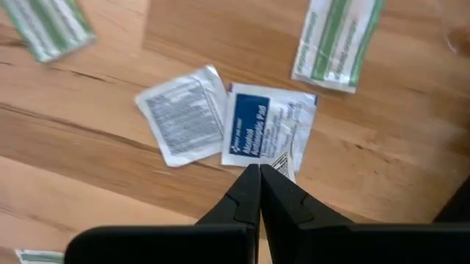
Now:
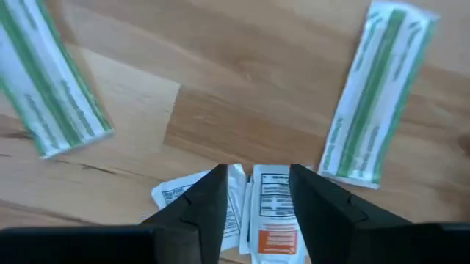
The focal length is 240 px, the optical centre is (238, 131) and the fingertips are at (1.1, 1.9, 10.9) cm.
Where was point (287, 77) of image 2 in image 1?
out of view
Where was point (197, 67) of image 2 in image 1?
out of view
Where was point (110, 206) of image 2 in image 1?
[101, 112]
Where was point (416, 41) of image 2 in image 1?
out of view
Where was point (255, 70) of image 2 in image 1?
out of view
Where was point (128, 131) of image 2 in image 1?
[108, 36]
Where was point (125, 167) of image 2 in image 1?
[110, 74]
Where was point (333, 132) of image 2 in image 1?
[307, 30]
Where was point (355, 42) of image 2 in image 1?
out of view
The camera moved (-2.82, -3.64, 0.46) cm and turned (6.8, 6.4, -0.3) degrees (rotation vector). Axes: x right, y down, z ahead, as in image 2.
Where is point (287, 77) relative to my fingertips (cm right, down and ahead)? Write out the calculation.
Same point in image 1: out of view, so can't triangulate
Depth ~ 11.5 cm
Right of the camera = (x - centre x) * depth / focal length = (287 - 238) * 11.5 / 240 = 2.3 cm
Down from the camera = (y - centre y) * depth / focal length = (77 - 131) * 11.5 / 240 = -2.6 cm
Offset = (right, down, depth) - fingertips = (2.3, -2.6, 11.5) - (1.1, 1.9, 10.9) = (1.2, -4.5, 0.6) cm
Between the fingers? no
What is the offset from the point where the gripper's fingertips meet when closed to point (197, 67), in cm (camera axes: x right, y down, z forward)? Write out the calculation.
Same point in image 1: out of view, so can't triangulate
Depth ~ 11.3 cm
Right of the camera = (x - centre x) * depth / focal length = (197 - 238) * 11.3 / 240 = -1.9 cm
Down from the camera = (y - centre y) * depth / focal length = (67 - 131) * 11.3 / 240 = -3.0 cm
Offset = (right, down, depth) - fingertips = (-1.9, -3.0, 11.3) - (1.1, 1.9, 10.9) = (-3.0, -4.9, 0.4) cm
Between the fingers? no
